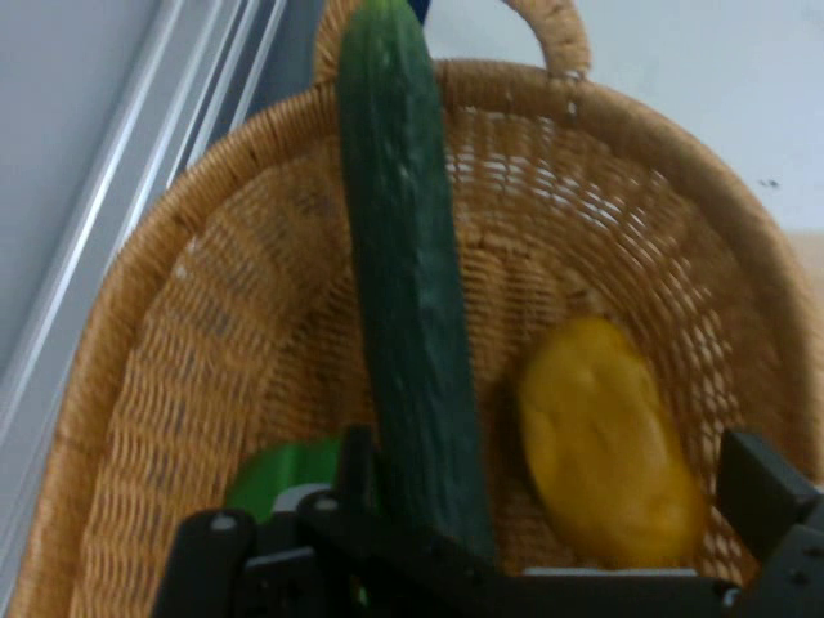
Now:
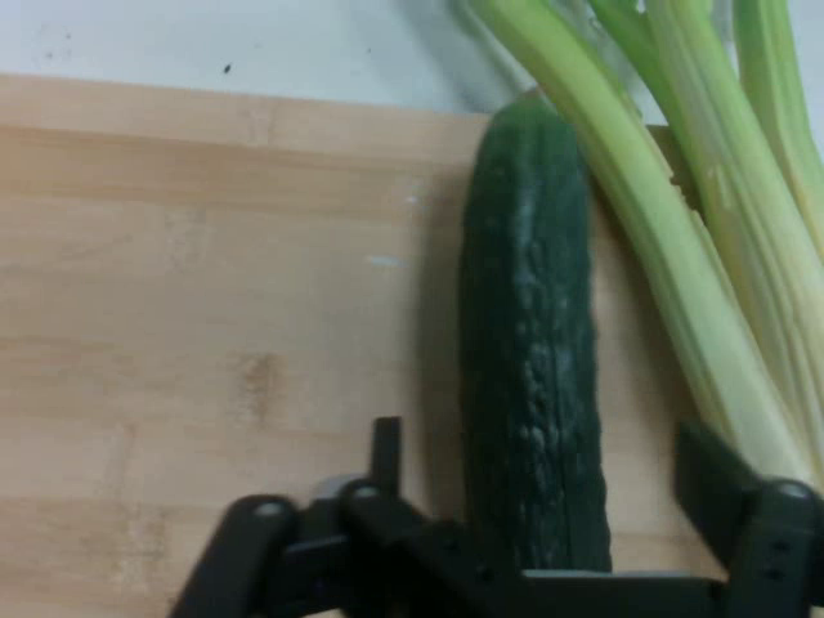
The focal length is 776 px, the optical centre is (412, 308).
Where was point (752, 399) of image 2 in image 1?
out of view
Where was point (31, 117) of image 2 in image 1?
out of view
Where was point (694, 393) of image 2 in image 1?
out of view
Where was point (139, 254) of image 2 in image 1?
out of view
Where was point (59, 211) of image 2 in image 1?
out of view
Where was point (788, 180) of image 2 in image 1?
out of view
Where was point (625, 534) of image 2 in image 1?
out of view
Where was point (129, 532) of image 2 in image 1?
out of view
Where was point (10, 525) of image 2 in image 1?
out of view
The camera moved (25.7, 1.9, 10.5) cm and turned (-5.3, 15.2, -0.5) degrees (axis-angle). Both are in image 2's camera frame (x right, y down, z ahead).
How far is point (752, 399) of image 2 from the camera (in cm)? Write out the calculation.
Same point in image 1: out of view, so can't triangulate
Depth by eye ≈ 21.6 cm
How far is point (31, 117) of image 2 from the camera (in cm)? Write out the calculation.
Same point in image 1: out of view, so can't triangulate
Depth by eye ≈ 25.8 cm
